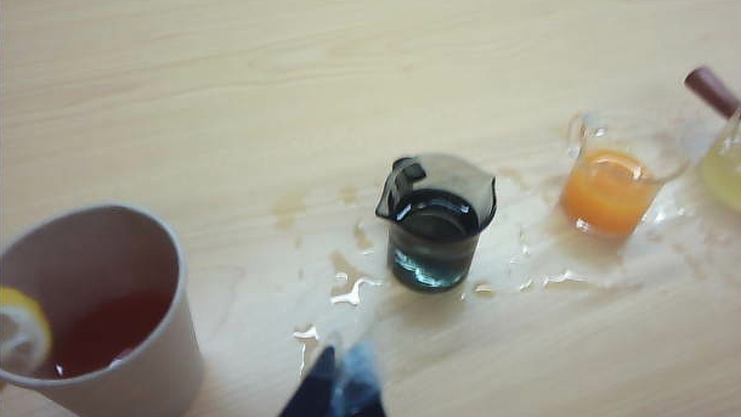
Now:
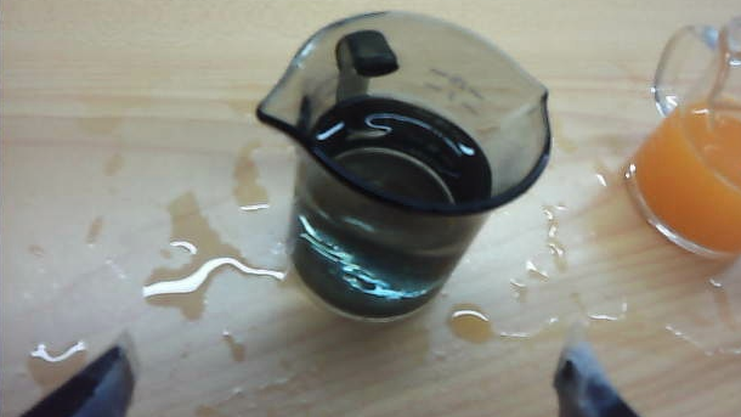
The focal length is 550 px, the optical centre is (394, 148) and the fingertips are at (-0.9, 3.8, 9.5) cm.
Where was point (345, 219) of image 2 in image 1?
[416, 250]
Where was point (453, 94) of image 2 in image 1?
[454, 183]
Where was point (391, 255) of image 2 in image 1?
[438, 263]
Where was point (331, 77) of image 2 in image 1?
[398, 186]
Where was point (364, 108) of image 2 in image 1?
[414, 196]
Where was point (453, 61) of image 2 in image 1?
[451, 169]
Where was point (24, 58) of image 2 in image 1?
[238, 198]
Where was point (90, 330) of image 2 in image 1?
[313, 318]
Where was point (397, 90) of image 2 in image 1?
[428, 185]
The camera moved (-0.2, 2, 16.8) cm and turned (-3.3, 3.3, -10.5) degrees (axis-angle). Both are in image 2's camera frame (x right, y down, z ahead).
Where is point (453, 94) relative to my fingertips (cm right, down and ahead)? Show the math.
In image 1: (454, 183)
Lens distortion: small
With the camera's turn undone = (454, 183) rotated by (3.3, -3.3, 10.5) degrees = (418, 159)
Shift in y = 159 - 94 = 65 px
Pixels from centre = 159 - 148 = 11 px
Depth = (focal length × move down - pixels from centre × move ahead) / shift = (550 × 2 - 11 × 16.8) / 65 = (1100 - 184.8) / 65 = 915.2 / 65 = 14.1 cm
Right of the camera = (x - centre x) × depth / focal length = (453 - 394) × 14.1 / 550 = 1.5 cm
Down from the camera = (y - centre y) × depth / focal length = (94 - 148) × 14.1 / 550 = -1.4 cm
Offset = (right, down, depth) - fingertips = (1.5, -1.4, 14.1) - (-0.9, 3.8, 9.5) = (2.4, -5.2, 4.6) cm
Between the fingers? no
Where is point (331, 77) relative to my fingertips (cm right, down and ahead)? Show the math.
In image 1: (398, 186)
Lens distortion: small
With the camera's turn undone = (398, 186) rotated by (3.3, -3.3, 10.5) degrees = (362, 152)
Shift in y = 152 - 77 = 75 px
Pixels from centre = 152 - 148 = 4 px
Depth = (focal length × move down - pixels from centre × move ahead) / shift = (550 × 2 - 4 × 16.8) / 75 = (1100 - 67.2) / 75 = 1032.8 / 75 = 13.8 cm
Right of the camera = (x - centre x) × depth / focal length = (331 - 394) × 13.8 / 550 = -1.6 cm
Down from the camera = (y - centre y) × depth / focal length = (77 - 148) × 13.8 / 550 = -1.8 cm
Offset = (right, down, depth) - fingertips = (-1.6, -1.8, 13.8) - (-0.9, 3.8, 9.5) = (-0.7, -5.6, 4.3) cm
Between the fingers? no
